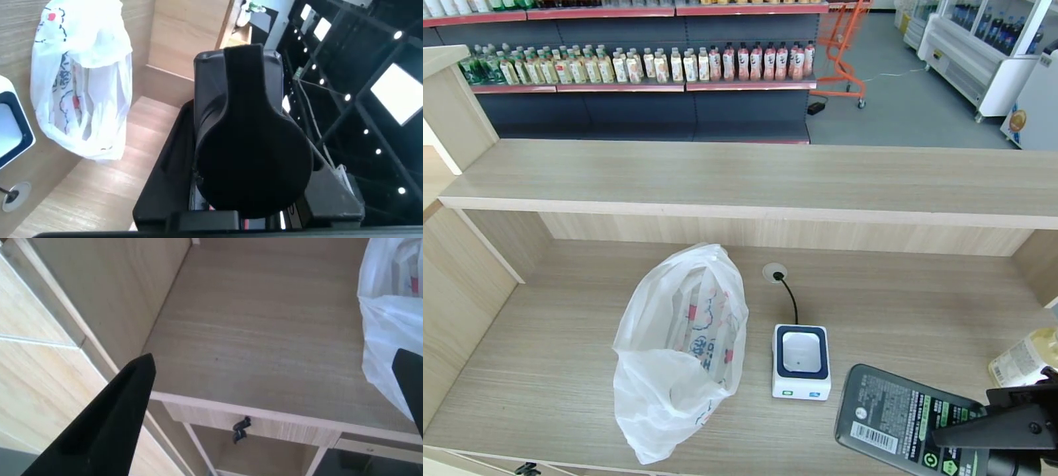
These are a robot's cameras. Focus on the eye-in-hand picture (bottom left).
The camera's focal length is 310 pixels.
In the actual world, the point at (0, 262) is how far from the point at (321, 413)? (in centimetres) Answer: That's roughly 37.5cm.
camera to the point at (5, 457) distance pls
(in centimetres) Answer: The point at (5, 457) sits about 124.5cm away.
Camera-wise, the point at (352, 431) or the point at (0, 262), which is closer? Answer: That would be the point at (0, 262).
Camera distance of the point at (231, 405)? (in centimetres) Answer: The point at (231, 405) sits about 42.9cm away.
Which is farther out, the point at (176, 426) or the point at (321, 413)? Answer: It would be the point at (176, 426).
